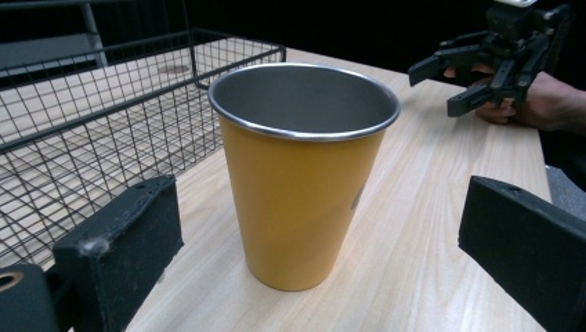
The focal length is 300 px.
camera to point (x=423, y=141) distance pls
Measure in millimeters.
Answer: ~341 millimeters
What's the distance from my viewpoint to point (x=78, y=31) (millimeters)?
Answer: ~1882 millimeters
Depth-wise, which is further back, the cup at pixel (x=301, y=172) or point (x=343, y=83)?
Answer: Point (x=343, y=83)
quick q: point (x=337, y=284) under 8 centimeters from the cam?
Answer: No
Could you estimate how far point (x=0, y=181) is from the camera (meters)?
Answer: ~0.24 meters
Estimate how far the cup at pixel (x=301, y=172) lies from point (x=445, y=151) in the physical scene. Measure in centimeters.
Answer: ~27 centimeters
